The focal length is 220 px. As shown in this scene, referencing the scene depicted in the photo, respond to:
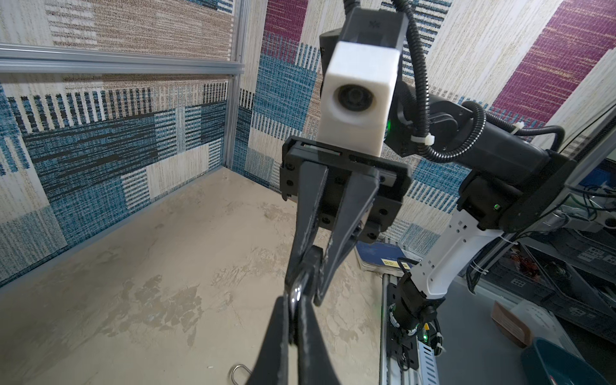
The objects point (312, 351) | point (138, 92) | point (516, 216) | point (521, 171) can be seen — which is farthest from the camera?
point (138, 92)

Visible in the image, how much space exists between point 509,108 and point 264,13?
73.6 centimetres

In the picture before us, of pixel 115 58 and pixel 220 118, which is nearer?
pixel 115 58

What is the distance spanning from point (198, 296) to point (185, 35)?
61.5cm

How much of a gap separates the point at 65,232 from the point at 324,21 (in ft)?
2.737

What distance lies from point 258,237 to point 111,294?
34.9 cm

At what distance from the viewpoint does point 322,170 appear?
0.519 ft

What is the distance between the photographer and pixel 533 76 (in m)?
0.514

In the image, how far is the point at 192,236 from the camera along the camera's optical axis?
1.981 feet

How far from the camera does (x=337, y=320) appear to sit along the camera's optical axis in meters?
0.524

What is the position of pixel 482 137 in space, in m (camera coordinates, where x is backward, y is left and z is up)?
(-0.263, -0.229, 0.055)

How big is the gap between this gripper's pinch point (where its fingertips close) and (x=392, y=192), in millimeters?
122

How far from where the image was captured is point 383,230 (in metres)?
0.190

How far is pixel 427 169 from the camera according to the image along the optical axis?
26.97 inches

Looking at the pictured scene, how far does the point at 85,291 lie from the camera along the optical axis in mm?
432

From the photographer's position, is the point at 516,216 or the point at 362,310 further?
the point at 362,310

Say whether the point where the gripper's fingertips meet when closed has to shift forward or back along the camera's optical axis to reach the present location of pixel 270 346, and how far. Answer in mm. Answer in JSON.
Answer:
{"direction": "back", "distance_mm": 27}

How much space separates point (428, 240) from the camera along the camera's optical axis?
2.565 feet

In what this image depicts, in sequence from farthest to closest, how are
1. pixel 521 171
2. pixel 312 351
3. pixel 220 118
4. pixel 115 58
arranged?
1. pixel 220 118
2. pixel 115 58
3. pixel 521 171
4. pixel 312 351

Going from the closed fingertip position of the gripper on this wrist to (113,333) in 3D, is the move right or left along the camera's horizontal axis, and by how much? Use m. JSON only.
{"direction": "left", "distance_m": 0.330}

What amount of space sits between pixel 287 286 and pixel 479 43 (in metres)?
0.717

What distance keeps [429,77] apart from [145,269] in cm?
85.0

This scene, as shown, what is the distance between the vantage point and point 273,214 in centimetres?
76.6

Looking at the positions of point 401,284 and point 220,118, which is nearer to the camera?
point 401,284

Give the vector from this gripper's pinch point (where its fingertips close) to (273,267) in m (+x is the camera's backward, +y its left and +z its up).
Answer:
(-0.501, 0.060, -0.159)

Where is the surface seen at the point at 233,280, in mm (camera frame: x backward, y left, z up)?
(-535, 153, -218)

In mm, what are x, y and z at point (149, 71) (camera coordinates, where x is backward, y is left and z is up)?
(-477, 321, 237)
